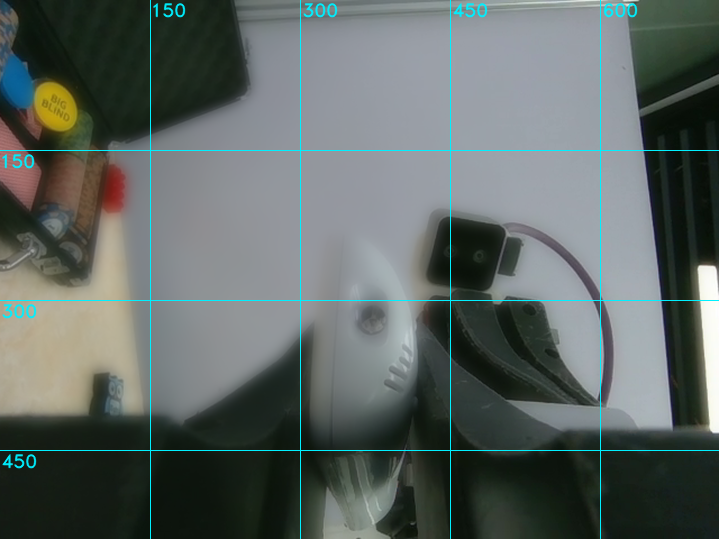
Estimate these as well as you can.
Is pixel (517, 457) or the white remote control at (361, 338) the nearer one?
pixel (517, 457)

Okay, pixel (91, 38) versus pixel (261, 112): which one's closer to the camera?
pixel (91, 38)

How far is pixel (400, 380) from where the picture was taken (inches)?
about 3.6 inches

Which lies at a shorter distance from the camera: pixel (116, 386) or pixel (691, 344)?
pixel (116, 386)

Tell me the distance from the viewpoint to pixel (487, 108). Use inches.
about 34.0 inches

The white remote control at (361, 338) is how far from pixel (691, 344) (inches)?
about 107.7 inches

